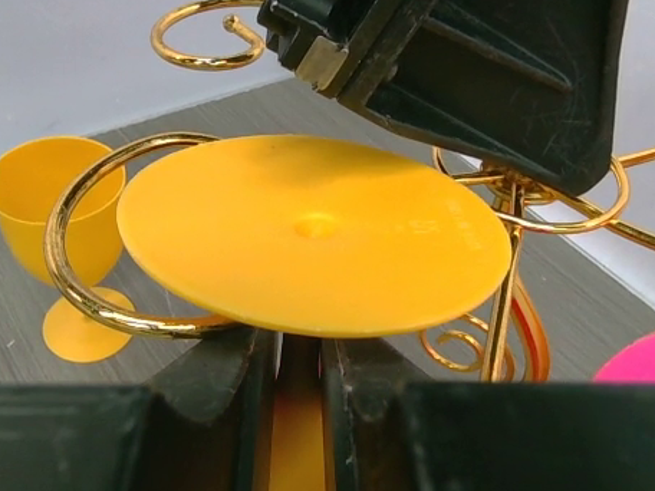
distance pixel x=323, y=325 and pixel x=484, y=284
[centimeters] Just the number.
3.1
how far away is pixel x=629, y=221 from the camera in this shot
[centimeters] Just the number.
60.7
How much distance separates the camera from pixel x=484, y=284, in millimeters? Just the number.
102
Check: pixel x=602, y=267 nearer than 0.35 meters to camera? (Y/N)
N
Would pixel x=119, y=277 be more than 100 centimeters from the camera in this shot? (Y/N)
N
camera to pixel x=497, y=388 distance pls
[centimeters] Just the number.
3.5
